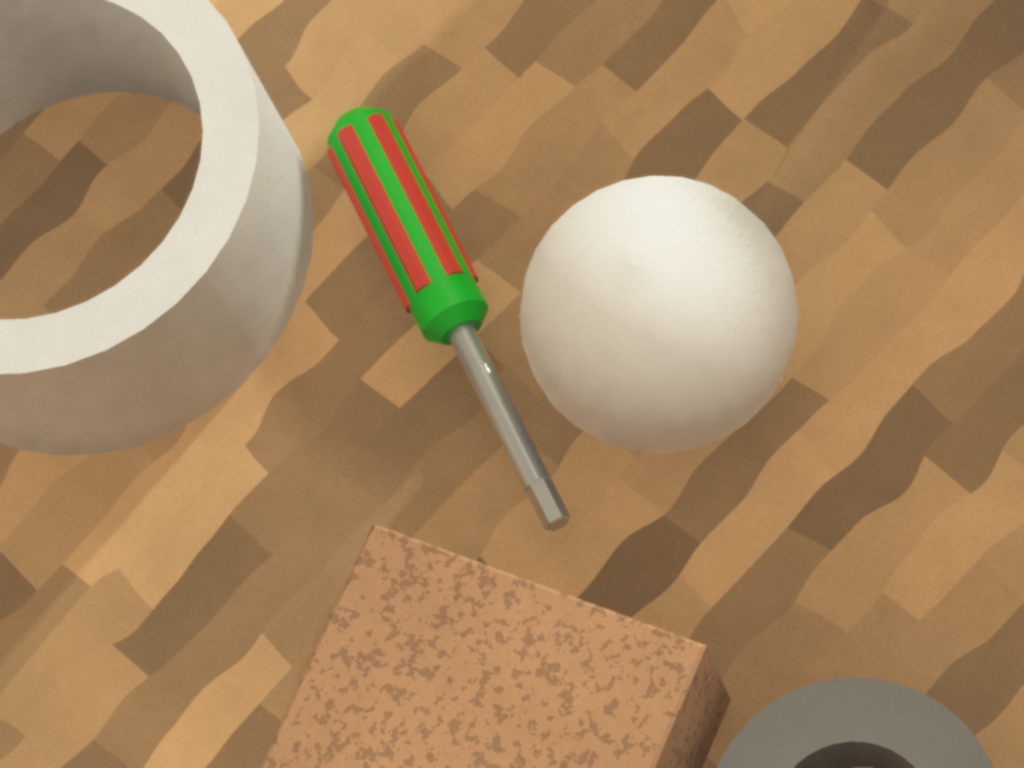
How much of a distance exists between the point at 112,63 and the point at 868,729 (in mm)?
230

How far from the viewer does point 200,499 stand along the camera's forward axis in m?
0.72

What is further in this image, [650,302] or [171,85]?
[171,85]

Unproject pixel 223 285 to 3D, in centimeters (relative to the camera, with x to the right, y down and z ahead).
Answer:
(-6.0, -2.0, 69.2)

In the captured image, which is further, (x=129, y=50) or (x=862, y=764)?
(x=129, y=50)

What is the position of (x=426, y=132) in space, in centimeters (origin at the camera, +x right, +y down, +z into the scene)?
(-1.9, -5.6, 73.9)

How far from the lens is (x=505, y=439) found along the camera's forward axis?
0.70 m

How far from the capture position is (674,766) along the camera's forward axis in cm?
65.0

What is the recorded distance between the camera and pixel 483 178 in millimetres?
732

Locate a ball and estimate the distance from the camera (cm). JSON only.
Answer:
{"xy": [658, 314], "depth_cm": 65.3}

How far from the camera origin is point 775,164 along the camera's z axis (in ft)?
2.36

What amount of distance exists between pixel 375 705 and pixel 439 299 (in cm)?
9.9

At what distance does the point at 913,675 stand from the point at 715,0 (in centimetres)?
16.2

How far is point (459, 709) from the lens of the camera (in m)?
0.65

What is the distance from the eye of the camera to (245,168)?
2.260ft

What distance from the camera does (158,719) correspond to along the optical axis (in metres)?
0.70

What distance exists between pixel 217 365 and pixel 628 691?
4.99 inches
